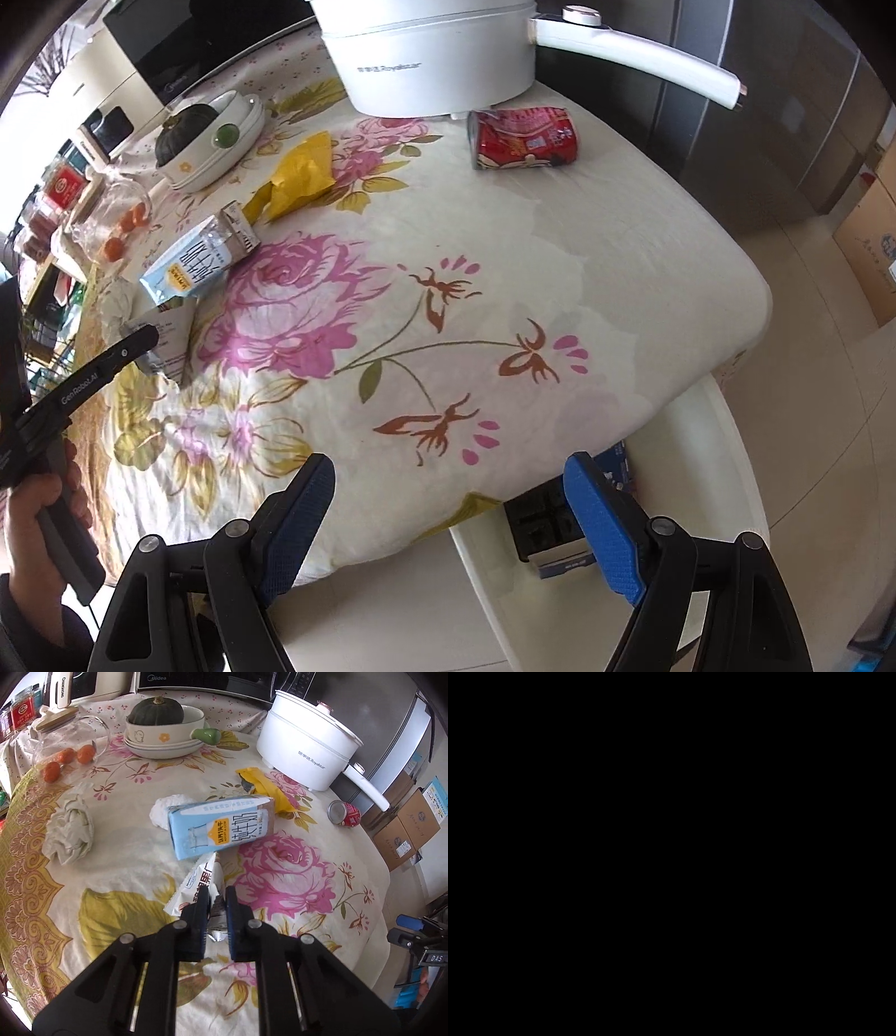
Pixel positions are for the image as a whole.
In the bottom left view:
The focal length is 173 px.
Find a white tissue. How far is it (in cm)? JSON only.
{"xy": [162, 810], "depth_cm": 18.7}
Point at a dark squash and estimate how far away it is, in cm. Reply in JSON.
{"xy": [156, 712], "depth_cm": 20.2}
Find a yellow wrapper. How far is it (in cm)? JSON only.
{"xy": [266, 789], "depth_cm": 25.1}
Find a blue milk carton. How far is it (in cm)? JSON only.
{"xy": [221, 827], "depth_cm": 16.7}
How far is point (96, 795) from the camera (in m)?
0.200
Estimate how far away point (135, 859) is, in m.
0.172
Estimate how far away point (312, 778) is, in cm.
30.2
